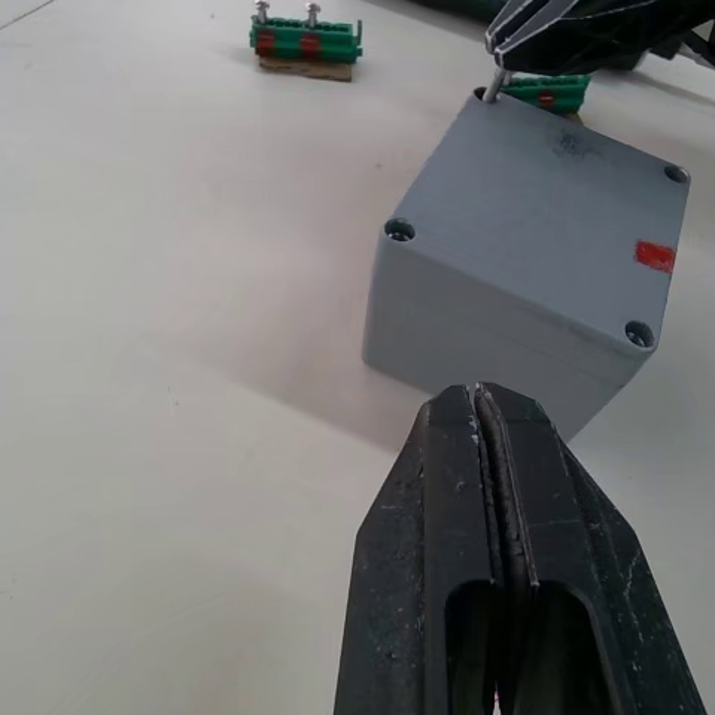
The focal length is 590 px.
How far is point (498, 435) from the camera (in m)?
0.076
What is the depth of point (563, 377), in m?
0.153
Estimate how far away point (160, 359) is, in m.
0.173
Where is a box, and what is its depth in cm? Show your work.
Pixel: (438, 315)
Edges: (391, 214), (663, 318)
Span in pixels = √((663 - 391)² + (318 - 214)²) = 291 px
Physical span ≈ 7.0 cm
Distance from the camera = focal length · physical span / span in pixels = 590 · 7.0 / 291 = 14.2 cm
